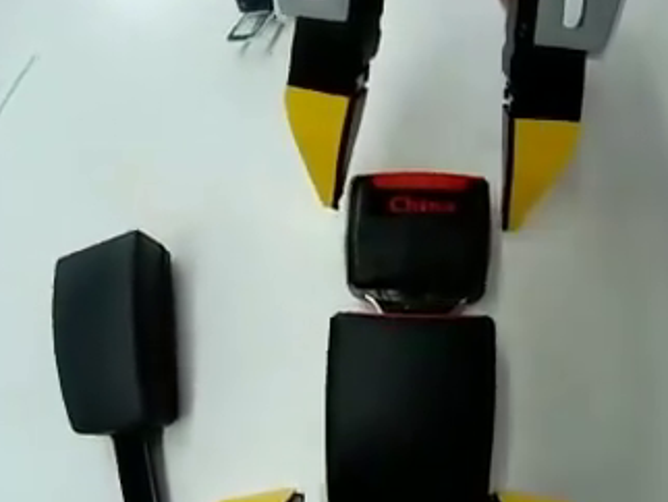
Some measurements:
Prompt: From the camera, how far is the spot at (382, 316)?
Response: about 4.8 inches

Prompt: Find the distance between the spot at (218, 152) and the camera.
Response: about 8.0 inches

Prompt: Please report the distance between the lens and the spot at (123, 81).
Response: about 9.9 inches

